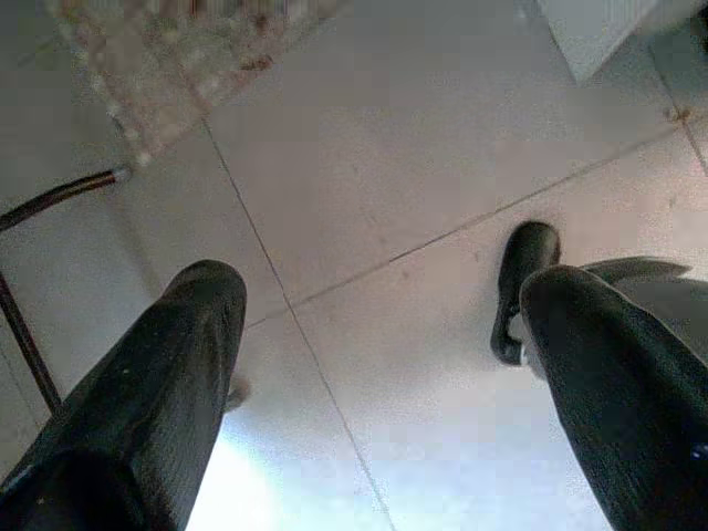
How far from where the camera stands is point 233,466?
711 mm

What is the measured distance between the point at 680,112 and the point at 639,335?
635 millimetres

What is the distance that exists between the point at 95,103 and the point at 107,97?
2.2cm

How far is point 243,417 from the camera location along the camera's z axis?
27.48 inches

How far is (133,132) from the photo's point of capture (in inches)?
26.50

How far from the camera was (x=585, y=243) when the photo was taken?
59.0 cm

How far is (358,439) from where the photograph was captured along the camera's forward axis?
67.4cm

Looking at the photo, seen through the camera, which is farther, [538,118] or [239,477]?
[239,477]

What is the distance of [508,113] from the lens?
0.59 metres

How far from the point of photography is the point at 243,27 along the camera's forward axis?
62.5cm

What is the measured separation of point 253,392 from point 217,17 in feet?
1.80

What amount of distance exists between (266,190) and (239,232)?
74mm

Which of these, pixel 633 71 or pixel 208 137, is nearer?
pixel 633 71

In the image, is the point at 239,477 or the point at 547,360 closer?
the point at 547,360

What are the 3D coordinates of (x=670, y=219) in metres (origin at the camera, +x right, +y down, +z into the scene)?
(0.397, -0.058, 0.570)

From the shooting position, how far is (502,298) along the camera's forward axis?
0.61 metres

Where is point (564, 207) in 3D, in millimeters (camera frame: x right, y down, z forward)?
(269, -76, 589)

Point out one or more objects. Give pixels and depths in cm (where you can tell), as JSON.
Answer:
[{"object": "dark shoe", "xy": [520, 278]}, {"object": "pale tiled floor", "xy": [366, 210], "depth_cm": 63.5}]
